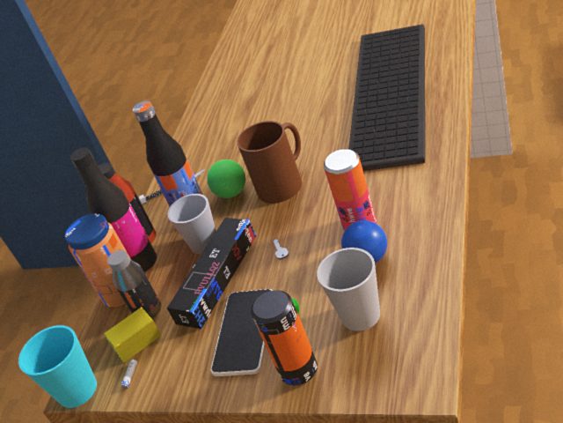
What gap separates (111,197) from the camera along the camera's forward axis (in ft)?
3.94

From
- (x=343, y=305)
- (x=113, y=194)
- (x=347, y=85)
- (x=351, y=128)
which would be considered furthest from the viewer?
(x=347, y=85)

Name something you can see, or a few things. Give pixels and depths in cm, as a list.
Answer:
- bottle (113, 209): 120.4 cm

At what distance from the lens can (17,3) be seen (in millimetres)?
2056

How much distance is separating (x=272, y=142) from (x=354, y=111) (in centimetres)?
19.0

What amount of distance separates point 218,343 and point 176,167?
0.31m

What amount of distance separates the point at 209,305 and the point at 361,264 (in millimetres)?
249

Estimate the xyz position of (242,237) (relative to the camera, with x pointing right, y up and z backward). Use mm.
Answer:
(-61, -41, -1237)

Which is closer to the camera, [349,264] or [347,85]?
[349,264]

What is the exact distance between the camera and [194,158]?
4.903 ft

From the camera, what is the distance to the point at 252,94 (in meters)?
1.61

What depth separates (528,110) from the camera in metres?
2.72

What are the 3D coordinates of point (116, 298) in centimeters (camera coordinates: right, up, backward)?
(-25.5, -13.4, -122.3)

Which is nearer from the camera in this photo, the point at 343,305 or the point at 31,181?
the point at 343,305

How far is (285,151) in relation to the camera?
1.28 m

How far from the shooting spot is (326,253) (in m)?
1.20

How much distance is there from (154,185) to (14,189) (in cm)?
125.5

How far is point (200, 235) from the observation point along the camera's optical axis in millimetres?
1251
